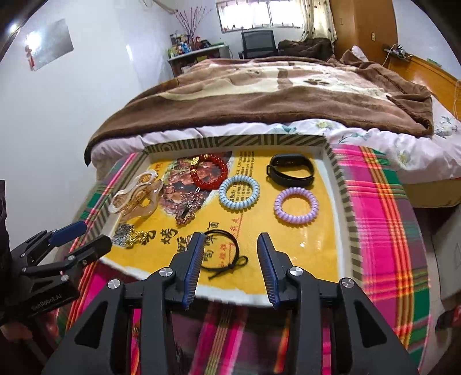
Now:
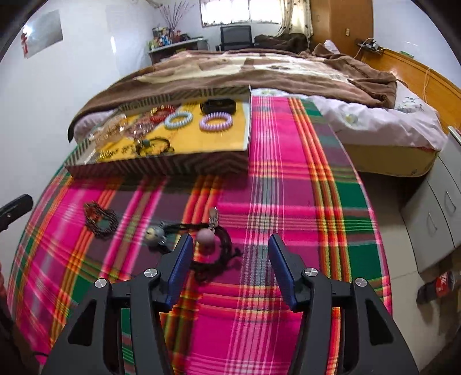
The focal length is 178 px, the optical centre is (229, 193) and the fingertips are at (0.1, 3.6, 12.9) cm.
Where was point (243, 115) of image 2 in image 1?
[324, 188]
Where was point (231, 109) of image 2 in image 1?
[310, 177]
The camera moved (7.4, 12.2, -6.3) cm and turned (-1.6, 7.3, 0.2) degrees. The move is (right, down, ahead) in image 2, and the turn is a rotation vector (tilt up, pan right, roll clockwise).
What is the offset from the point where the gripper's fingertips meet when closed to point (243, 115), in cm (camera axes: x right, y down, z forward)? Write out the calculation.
In image 1: (324, 188)
Lens distortion: too large to triangulate
Estimated depth ≈ 28.6 cm
Right of the camera ≈ 2.5 cm
Down from the camera ≈ -13.5 cm
Offset = (right, down, depth) − fingertips = (2.5, -13.5, 28.6) − (0.1, 3.6, 12.9) = (2.4, -17.1, 15.7) cm
Would the fingertips close on that exact spot? no
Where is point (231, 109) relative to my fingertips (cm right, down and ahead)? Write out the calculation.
In image 1: (310, 177)
Lens distortion: too large to triangulate
Estimated depth ≈ 28.6 cm
Right of the camera ≈ 0.4 cm
Down from the camera ≈ -14.8 cm
Offset = (right, down, depth) − fingertips = (0.4, -14.8, 28.6) − (0.1, 3.6, 12.9) = (0.3, -18.4, 15.7) cm
Would the fingertips close on that exact spot? no
